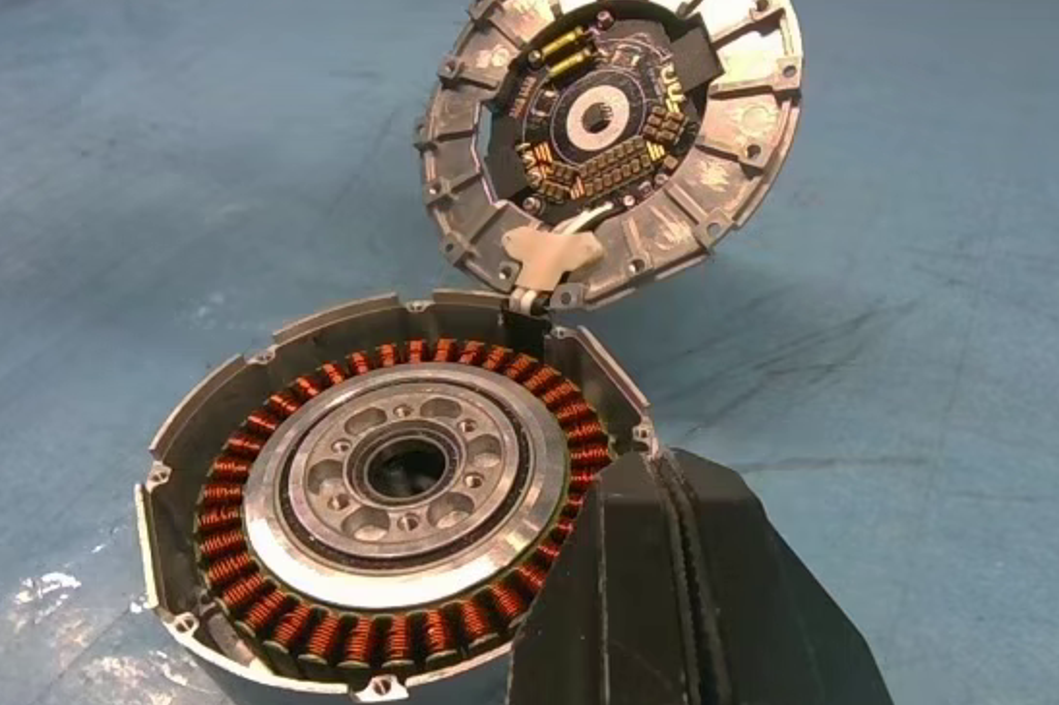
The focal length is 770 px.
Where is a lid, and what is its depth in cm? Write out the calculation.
Position in the image: (608, 124)
Endpoints: (427, 190), (796, 26)
Size in the image = sqrt((796 - 427)^2 + (190 - 26)^2) = 404 px
True size ≈ 9.3 cm
Depth = focal length * true size / size in the image = 770 * 9.3 / 404 = 17.7 cm
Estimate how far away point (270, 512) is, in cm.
14.2
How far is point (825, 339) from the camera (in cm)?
21.1
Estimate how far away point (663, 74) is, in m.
0.176
